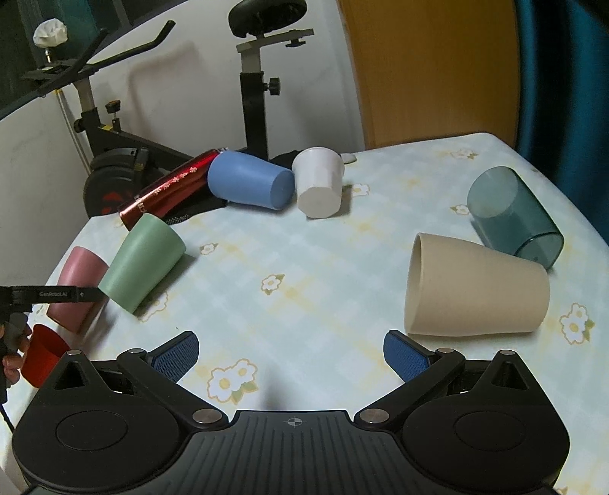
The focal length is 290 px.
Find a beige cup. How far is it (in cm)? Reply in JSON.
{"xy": [476, 285], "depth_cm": 15.0}
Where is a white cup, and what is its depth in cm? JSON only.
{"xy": [320, 182], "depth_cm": 29.1}
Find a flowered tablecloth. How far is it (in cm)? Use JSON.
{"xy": [305, 259], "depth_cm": 28.5}
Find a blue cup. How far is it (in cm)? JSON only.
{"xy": [249, 184], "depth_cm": 33.5}
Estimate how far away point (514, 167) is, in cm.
30.8
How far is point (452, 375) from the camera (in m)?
0.073
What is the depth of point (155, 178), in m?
0.860
